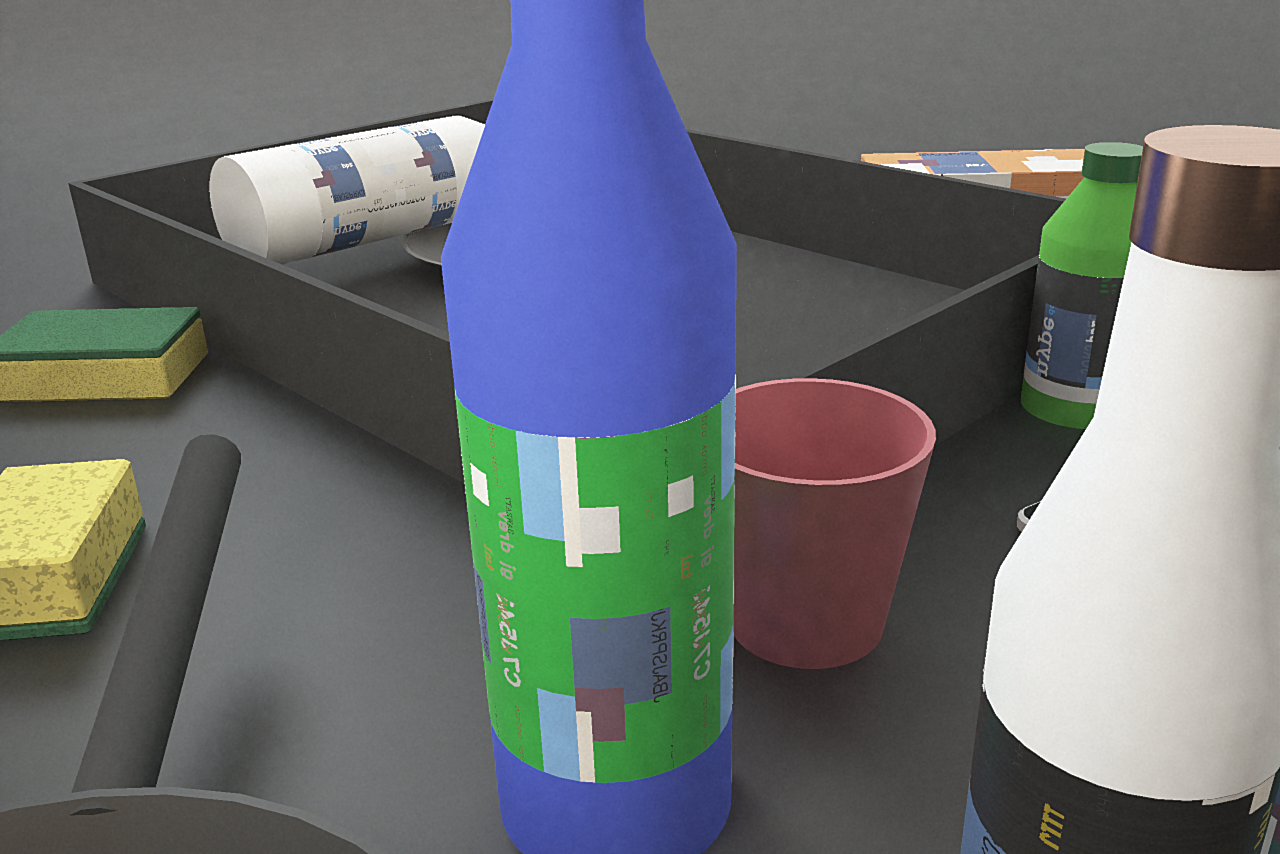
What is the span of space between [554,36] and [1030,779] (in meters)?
0.189

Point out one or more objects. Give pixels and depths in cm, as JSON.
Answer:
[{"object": "cup", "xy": [822, 530], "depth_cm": 40.2}]

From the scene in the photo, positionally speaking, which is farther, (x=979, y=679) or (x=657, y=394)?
(x=979, y=679)

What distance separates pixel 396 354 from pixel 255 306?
0.146m

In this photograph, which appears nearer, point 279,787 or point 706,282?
point 706,282

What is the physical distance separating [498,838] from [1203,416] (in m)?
0.255

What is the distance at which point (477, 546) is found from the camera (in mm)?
323

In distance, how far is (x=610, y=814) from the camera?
0.339 metres

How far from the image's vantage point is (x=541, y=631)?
31.5 centimetres

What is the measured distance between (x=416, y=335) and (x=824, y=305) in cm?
31.5

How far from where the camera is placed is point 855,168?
2.710ft

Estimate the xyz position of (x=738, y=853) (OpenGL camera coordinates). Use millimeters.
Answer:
(30, -131, -361)

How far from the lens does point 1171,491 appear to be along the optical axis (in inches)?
8.17

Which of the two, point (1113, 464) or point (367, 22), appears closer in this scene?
point (1113, 464)

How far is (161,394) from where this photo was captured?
675 mm

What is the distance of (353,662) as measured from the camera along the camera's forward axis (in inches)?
17.77

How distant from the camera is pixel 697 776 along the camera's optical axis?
0.346m

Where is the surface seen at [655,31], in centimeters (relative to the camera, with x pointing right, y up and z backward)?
(2.6, 66.3, -196.7)
